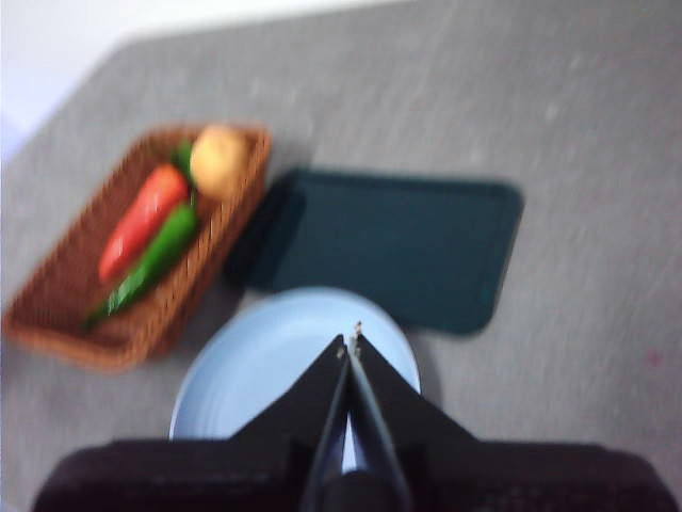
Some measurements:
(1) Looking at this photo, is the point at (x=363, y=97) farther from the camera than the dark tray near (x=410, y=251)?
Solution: yes
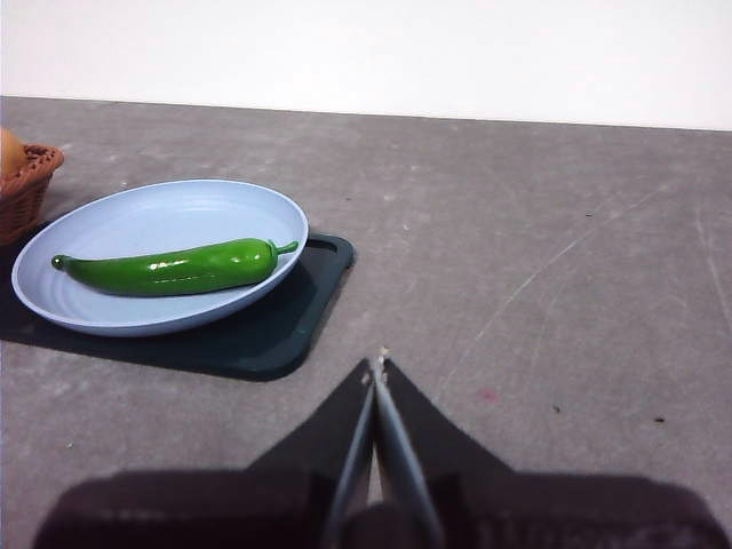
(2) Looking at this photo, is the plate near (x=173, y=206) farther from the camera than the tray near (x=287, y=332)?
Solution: yes
